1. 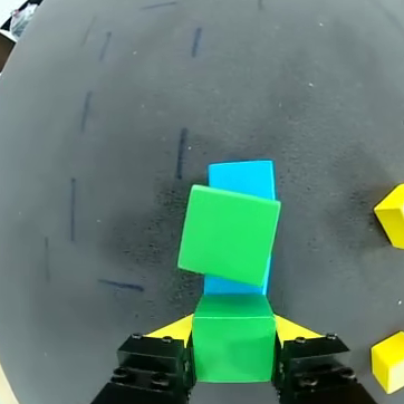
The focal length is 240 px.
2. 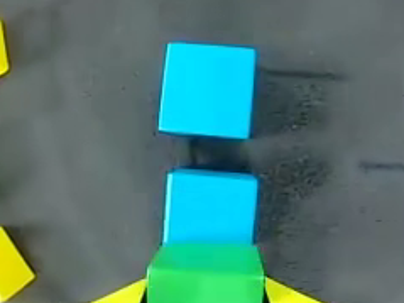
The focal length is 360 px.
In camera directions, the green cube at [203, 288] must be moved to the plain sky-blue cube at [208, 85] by 0.0 inches right, 2.2 inches up and 1.1 inches forward.
